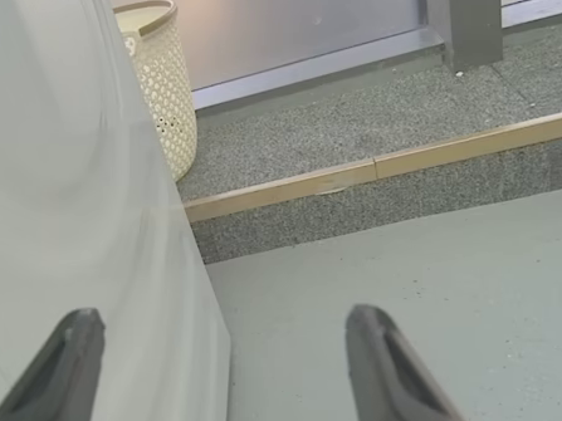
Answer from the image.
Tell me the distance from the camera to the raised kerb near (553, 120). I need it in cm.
94.1 centimetres.
